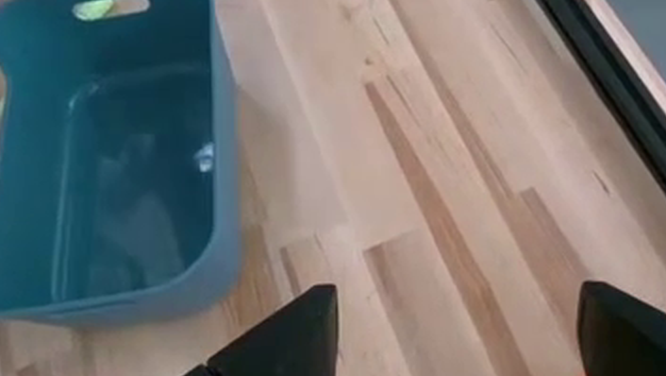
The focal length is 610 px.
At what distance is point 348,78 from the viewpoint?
16.98 inches

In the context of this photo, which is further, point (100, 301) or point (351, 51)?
point (351, 51)

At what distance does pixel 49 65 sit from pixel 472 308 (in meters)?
0.317

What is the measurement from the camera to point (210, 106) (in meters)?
0.435

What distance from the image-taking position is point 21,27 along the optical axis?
1.329 ft

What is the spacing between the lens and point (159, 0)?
40.2 centimetres

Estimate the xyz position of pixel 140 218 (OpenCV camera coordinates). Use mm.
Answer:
(-122, 20, 409)

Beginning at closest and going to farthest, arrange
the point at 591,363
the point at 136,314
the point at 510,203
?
the point at 591,363 → the point at 136,314 → the point at 510,203

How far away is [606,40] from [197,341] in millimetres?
325

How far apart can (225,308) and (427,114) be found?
17.9cm

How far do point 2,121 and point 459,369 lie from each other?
310 mm

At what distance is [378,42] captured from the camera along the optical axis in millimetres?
440

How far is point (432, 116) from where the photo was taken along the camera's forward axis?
0.406m

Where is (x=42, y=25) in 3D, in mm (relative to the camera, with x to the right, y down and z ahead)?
(-181, -102, 411)

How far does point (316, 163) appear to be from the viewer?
1.333 feet

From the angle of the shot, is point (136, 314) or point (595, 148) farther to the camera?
point (595, 148)

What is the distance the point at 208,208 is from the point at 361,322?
0.124 meters

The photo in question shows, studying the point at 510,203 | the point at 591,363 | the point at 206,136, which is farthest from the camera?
the point at 206,136

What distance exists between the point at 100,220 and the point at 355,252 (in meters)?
0.168

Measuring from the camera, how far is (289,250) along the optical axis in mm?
383

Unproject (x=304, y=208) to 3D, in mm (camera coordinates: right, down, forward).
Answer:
(-16, 13, 393)

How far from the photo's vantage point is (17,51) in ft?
1.344
